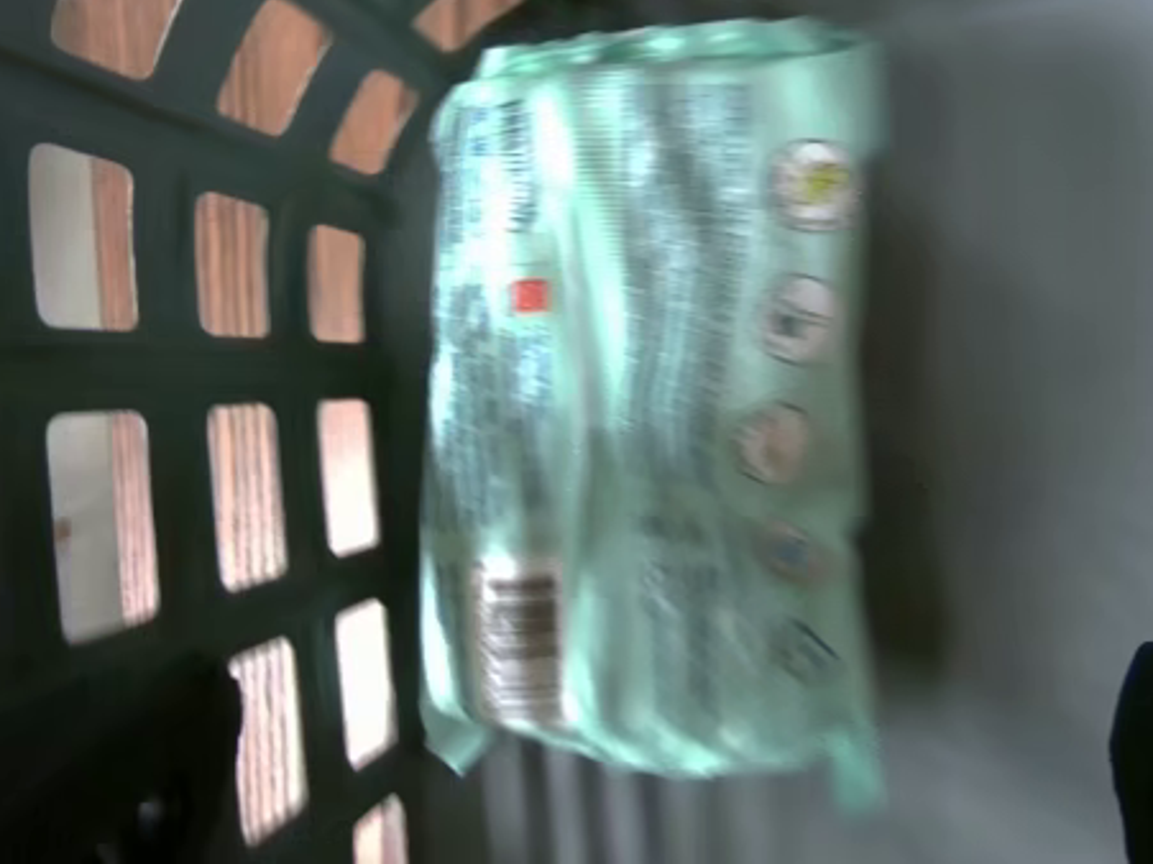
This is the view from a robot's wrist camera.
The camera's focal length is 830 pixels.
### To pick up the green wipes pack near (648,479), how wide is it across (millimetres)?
around 68 mm

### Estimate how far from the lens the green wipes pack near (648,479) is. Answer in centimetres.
around 13.0 cm

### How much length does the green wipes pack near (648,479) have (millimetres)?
around 115 mm

